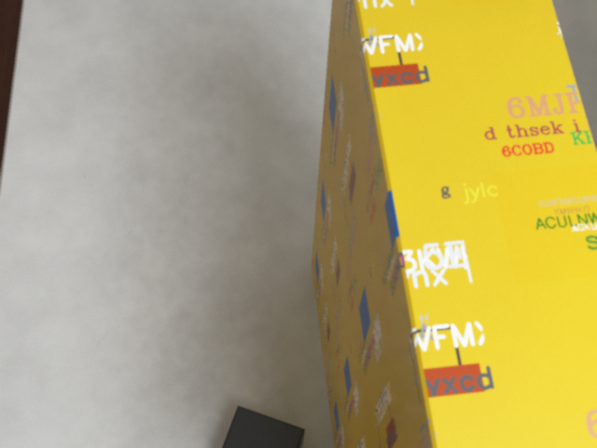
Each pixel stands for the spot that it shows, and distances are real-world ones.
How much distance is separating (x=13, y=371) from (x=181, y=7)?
10.32 inches

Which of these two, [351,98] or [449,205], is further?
[351,98]

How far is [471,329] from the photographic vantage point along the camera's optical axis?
0.621 feet

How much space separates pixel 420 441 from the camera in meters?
0.193

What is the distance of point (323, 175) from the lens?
36.6 cm

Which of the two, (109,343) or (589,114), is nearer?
(109,343)

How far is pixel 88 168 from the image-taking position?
1.698 ft

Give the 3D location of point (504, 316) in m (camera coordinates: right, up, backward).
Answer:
(0.047, -0.021, -0.191)

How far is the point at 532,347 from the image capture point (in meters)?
0.188

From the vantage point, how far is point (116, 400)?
45.9 cm

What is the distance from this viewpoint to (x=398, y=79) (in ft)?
0.711

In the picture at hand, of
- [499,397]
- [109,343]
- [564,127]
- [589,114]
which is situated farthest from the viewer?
[589,114]

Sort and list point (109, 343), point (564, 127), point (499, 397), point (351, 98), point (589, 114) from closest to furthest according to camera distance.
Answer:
point (499, 397), point (564, 127), point (351, 98), point (109, 343), point (589, 114)

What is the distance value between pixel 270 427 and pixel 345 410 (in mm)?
66

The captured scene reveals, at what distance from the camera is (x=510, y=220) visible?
20.1 centimetres

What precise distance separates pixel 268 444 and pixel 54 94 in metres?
0.269

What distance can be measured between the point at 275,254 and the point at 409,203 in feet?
0.975

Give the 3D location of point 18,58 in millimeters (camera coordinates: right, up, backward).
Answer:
(-183, 108, -550)

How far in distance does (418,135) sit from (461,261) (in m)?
0.035

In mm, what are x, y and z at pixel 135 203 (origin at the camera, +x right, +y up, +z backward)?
(-98, 13, -508)

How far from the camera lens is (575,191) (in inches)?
8.03

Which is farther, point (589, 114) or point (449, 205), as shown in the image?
point (589, 114)

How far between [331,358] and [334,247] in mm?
87
